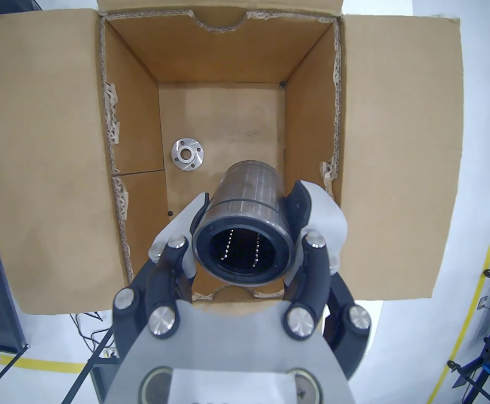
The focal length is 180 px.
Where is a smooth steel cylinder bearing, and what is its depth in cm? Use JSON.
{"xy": [242, 240], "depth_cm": 11.2}
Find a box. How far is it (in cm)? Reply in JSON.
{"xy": [298, 87], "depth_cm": 25.9}
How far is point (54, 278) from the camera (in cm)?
18.1
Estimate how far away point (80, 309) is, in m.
0.191
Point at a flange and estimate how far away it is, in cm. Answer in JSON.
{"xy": [188, 152], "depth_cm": 32.2}
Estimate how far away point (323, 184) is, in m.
0.211
